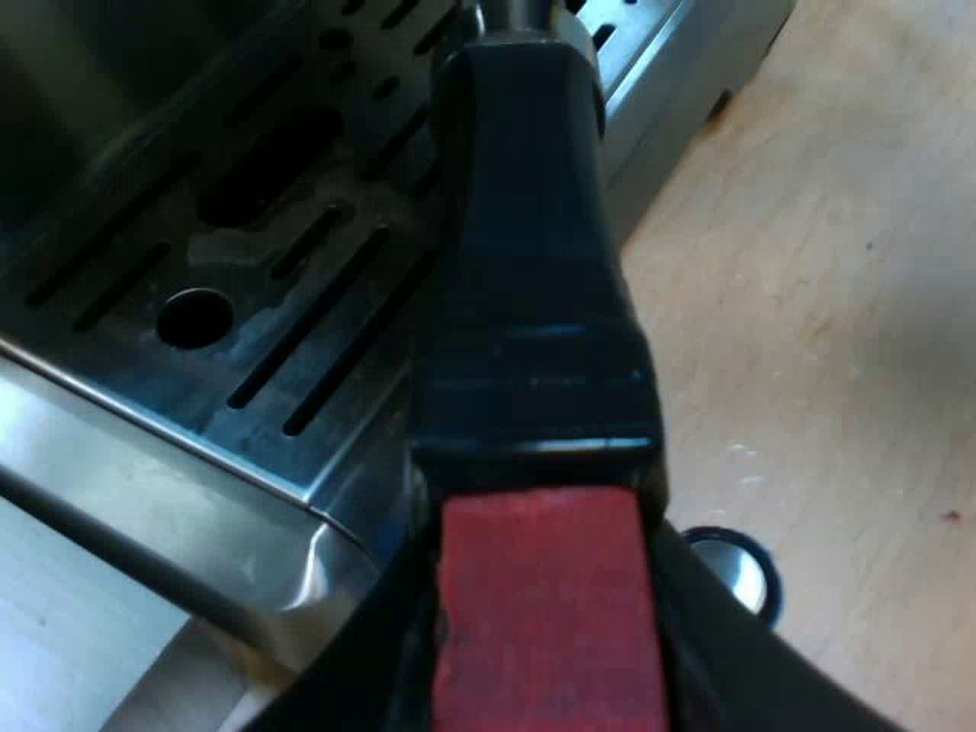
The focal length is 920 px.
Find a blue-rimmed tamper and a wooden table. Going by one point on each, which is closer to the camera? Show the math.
Blue-rimmed tamper: at (737, 571), depth ≈ 17.9 cm
Wooden table: at (824, 305), depth ≈ 30.7 cm
Depths: 17.9 < 30.7
Closer: blue-rimmed tamper
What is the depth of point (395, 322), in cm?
23.1
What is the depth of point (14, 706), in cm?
18.2
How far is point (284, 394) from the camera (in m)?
0.218
